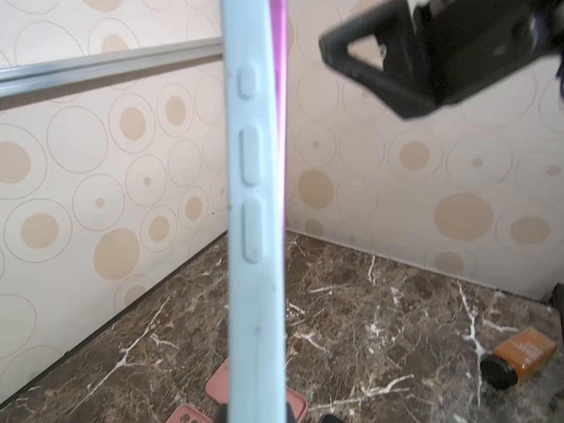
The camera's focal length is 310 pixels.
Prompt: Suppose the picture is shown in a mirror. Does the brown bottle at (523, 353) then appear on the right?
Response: No

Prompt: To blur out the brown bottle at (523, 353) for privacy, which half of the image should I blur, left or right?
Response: Right

